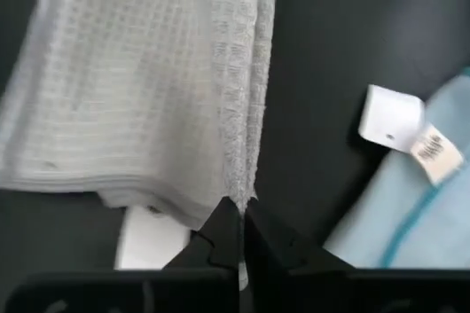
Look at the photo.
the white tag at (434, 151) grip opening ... 31 mm.
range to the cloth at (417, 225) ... 181 mm.
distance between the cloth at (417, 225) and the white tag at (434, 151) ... 48 mm.
